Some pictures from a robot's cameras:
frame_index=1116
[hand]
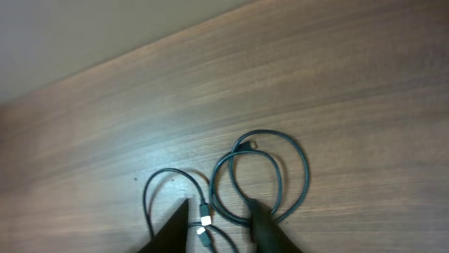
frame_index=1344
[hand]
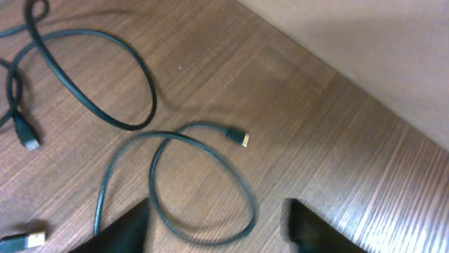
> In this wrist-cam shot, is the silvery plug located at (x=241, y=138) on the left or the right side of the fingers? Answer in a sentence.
Aligning the TCP with the silvery plug located at (x=241, y=138) requires a shift to the right.
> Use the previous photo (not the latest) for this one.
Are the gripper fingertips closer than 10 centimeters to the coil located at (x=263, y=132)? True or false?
False.
